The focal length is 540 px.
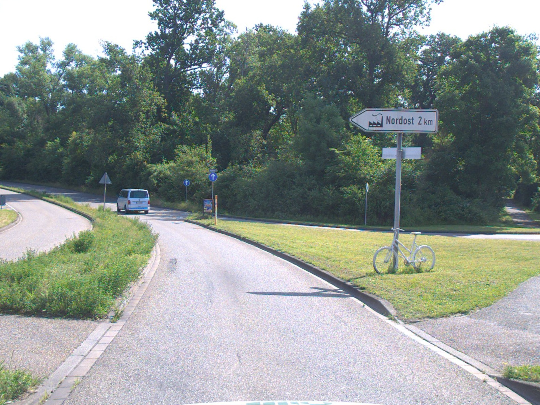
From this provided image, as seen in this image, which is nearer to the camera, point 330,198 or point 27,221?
point 27,221

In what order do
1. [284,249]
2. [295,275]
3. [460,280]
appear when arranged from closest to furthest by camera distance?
[460,280], [295,275], [284,249]

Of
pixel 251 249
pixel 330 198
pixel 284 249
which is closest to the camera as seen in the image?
pixel 284 249

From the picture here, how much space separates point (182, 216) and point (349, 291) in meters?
35.3

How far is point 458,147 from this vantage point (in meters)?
53.6

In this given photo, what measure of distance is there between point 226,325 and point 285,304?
76.1 inches

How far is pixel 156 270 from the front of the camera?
44.2 feet

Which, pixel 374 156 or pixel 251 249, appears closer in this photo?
pixel 251 249

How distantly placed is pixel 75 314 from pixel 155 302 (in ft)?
7.13

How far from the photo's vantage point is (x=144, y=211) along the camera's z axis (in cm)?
4350

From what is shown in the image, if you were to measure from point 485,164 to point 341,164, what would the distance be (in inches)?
446

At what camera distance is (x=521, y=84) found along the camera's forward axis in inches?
1723

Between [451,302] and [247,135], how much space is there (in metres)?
61.0

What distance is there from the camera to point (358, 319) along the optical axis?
825cm

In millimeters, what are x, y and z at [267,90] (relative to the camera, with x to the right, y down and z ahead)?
(-269, -13733, 70061)

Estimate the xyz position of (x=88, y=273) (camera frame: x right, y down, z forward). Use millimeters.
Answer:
(-3156, 1188, 9447)

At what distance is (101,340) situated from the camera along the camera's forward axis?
256 inches

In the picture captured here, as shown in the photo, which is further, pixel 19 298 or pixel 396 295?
pixel 396 295

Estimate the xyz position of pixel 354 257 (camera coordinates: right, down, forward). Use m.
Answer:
(2.61, 1.61, 16.99)

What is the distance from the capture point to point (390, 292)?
9.80 m

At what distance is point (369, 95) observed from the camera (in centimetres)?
5532

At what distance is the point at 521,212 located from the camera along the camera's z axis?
258ft

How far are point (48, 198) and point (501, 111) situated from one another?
47.0 m
